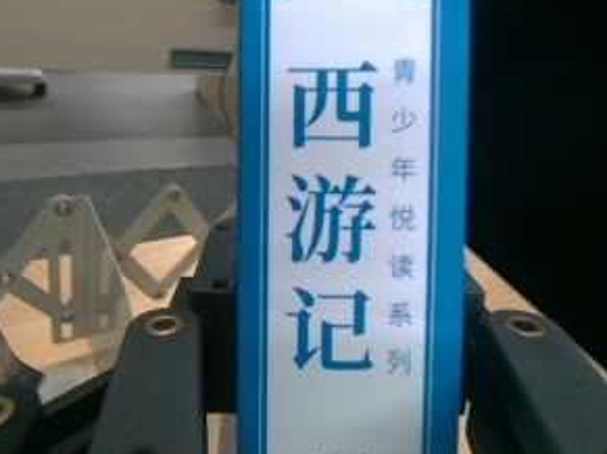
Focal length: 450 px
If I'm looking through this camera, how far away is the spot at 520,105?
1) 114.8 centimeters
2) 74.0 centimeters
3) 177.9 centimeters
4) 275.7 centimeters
1
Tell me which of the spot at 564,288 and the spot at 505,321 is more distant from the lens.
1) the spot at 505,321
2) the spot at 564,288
2
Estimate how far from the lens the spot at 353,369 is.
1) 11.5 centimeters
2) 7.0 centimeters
2
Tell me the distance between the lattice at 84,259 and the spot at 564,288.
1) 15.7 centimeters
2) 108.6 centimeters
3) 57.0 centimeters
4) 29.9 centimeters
2
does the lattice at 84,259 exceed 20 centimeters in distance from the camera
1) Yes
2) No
1
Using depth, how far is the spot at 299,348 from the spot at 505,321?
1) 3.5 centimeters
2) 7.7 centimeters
1
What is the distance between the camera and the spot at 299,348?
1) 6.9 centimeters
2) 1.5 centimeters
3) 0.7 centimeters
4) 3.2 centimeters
1
